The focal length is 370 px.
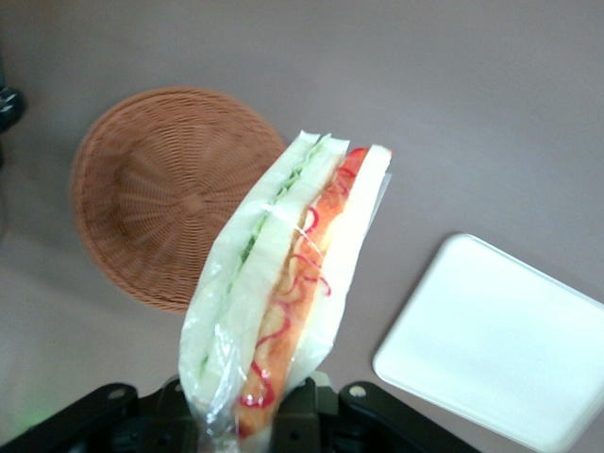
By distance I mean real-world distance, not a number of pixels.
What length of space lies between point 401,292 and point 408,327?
2.34 inches

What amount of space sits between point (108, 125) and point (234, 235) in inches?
15.99

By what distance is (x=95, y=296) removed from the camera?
0.545 metres

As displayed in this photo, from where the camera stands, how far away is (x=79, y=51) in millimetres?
467

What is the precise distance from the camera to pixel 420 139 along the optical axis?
1.630 feet

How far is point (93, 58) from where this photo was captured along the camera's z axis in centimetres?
46.9

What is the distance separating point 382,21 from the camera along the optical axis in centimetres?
46.3

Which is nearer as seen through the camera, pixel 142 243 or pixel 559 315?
pixel 142 243

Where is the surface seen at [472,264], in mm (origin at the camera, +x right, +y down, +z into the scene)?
(246, 49, 536)

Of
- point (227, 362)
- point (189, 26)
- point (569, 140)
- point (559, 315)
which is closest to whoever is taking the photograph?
point (227, 362)

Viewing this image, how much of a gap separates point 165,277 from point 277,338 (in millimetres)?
449

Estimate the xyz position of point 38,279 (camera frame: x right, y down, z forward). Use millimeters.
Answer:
(-394, 71, 537)

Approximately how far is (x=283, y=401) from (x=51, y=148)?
540 mm

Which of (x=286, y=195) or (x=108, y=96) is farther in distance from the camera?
(x=108, y=96)

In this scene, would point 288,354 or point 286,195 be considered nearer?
point 288,354

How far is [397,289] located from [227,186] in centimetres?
28.9

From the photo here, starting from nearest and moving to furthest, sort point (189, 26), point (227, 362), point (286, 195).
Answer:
point (227, 362), point (286, 195), point (189, 26)

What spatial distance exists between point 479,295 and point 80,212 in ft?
1.865

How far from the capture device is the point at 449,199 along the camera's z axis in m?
0.516

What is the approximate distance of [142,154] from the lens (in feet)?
1.608

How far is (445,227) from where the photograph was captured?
52.5cm

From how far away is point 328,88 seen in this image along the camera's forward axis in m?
0.480

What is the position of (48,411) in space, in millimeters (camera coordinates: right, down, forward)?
(-414, 290, 589)
